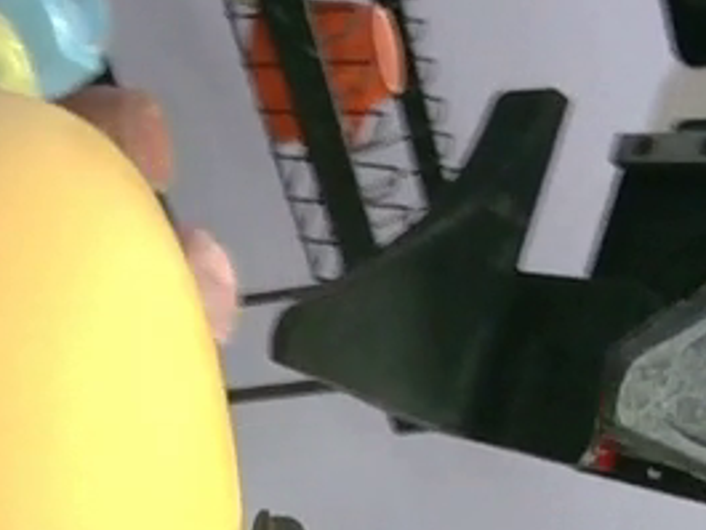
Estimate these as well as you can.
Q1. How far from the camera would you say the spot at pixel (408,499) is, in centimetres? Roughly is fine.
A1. Approx. 86cm.

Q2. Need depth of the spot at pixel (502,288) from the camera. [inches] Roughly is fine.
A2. Approx. 13in.

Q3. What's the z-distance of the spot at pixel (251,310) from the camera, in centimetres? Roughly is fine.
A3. Approx. 85cm.

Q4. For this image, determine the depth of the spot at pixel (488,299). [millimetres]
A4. Approx. 319mm.

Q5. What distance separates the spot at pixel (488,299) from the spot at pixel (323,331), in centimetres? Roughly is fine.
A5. Approx. 6cm.

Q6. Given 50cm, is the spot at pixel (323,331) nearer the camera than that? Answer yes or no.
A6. Yes.

